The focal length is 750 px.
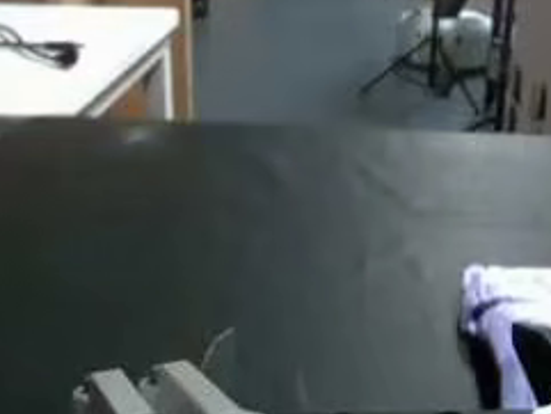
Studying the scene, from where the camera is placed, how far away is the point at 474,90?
138.17 inches

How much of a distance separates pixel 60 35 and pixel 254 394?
0.829 meters

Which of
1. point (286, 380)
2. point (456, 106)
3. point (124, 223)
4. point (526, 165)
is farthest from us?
point (456, 106)

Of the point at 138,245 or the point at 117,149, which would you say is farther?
the point at 117,149

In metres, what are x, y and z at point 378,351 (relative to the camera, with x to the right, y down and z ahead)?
(0.055, 0.075, 0.397)

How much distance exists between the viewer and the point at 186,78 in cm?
212.5

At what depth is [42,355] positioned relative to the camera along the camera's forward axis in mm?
400

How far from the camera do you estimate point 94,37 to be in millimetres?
1083

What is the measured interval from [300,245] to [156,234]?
9.8cm

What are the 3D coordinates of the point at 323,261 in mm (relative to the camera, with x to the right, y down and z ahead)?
(32, 34, 482)

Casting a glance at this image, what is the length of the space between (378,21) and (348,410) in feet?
15.439

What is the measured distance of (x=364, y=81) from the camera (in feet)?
11.957

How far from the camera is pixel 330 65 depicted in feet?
12.822

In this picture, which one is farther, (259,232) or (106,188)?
(106,188)

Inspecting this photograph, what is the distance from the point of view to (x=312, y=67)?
386.4cm

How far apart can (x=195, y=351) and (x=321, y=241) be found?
5.46 inches

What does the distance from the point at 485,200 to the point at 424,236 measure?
0.080 metres

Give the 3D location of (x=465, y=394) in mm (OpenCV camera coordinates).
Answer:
(93, 91, 365)

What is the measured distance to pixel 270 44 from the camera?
431.9 centimetres

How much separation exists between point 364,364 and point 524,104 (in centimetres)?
163.2

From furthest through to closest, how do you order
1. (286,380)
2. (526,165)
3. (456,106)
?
(456,106) > (526,165) > (286,380)

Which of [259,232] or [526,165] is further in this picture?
[526,165]

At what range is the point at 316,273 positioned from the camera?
0.471 m
